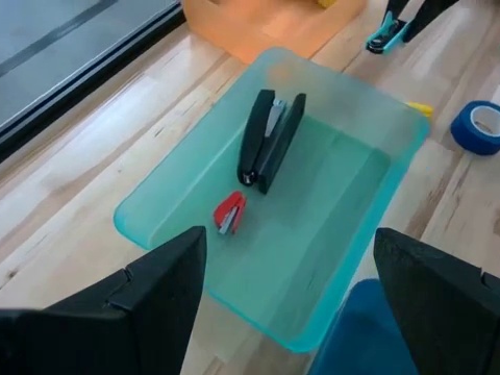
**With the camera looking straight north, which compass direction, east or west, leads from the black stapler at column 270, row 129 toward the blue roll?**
east

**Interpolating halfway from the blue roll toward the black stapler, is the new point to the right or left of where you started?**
left

